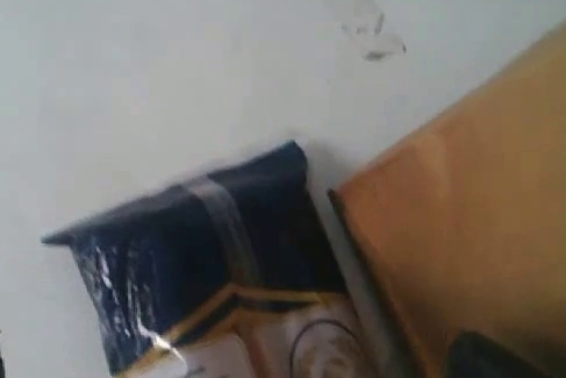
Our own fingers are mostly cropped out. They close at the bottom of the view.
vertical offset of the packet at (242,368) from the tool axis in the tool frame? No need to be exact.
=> Down 3 cm.
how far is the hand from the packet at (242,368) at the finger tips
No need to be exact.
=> Roughly 5 cm.
